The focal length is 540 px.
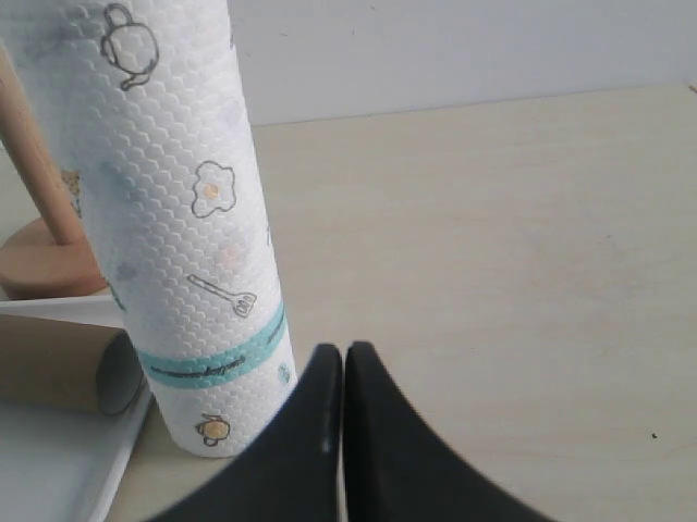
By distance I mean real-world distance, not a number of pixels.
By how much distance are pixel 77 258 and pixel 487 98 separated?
0.469m

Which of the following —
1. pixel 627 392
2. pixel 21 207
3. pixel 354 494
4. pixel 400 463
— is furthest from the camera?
pixel 21 207

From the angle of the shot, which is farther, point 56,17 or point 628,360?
point 628,360

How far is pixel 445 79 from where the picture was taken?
625 mm

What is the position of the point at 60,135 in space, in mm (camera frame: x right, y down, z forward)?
(-104, -38, 197)

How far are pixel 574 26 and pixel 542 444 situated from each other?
475mm

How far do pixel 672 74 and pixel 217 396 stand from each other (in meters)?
0.609

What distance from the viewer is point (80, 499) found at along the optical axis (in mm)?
289

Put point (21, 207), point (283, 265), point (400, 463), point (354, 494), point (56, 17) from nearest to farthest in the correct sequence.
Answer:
1. point (400, 463)
2. point (354, 494)
3. point (56, 17)
4. point (283, 265)
5. point (21, 207)

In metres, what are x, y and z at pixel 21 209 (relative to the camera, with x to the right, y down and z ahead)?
(-0.340, -0.031, 0.565)

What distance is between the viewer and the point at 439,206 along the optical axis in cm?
47.4

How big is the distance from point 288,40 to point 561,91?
0.320m

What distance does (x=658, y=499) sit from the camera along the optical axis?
0.251 meters

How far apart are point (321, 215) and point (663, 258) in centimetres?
26.9

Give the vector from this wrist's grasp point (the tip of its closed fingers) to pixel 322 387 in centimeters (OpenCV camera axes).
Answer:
(-0.4, -0.6, -2.6)

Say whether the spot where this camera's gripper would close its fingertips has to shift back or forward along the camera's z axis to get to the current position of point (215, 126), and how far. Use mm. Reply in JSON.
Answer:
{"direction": "forward", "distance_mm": 86}

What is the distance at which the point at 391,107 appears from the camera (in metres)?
0.647

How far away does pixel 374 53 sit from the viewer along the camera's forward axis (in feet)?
2.003

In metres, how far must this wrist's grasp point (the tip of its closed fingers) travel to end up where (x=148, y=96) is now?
0.125

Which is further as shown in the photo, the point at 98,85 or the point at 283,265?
the point at 283,265

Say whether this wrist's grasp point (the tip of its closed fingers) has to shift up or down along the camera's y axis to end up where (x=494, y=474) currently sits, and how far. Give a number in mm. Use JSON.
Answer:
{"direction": "down", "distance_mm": 86}

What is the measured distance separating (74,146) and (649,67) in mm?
621

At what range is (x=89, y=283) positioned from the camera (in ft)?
1.426

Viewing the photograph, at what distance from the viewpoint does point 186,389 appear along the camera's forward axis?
0.884 ft

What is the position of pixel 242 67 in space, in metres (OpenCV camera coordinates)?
(-0.122, -0.199, 0.625)

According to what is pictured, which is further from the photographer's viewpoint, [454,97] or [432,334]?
[454,97]

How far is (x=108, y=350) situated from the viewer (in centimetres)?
31.5
